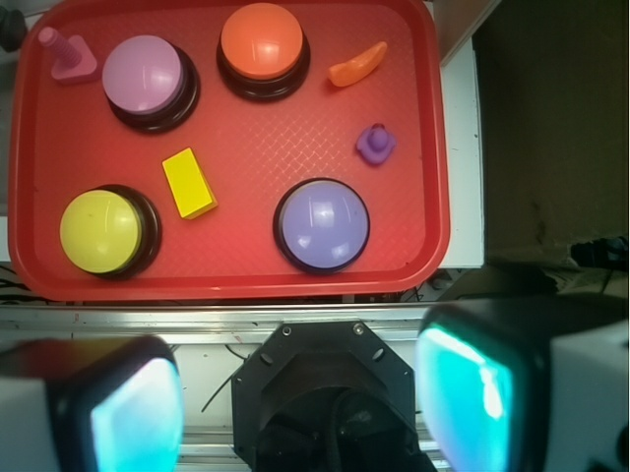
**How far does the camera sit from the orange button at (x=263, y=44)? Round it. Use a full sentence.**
Looking through the camera, the orange button at (x=263, y=44) is about 27 cm away.

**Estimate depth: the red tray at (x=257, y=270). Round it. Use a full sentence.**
The red tray at (x=257, y=270) has a depth from the camera of 30 cm.

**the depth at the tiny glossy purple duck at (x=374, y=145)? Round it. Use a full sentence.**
From the viewpoint of this photo, the tiny glossy purple duck at (x=374, y=145) is 28 cm away.

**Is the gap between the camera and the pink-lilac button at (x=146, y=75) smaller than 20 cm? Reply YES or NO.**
NO

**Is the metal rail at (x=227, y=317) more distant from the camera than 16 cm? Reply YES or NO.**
YES

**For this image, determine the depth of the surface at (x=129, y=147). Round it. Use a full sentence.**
From where the picture was taken, the surface at (x=129, y=147) is about 29 cm away.

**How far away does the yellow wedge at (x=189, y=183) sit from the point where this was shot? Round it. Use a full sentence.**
Relative to the camera, the yellow wedge at (x=189, y=183) sits at a depth of 28 cm.

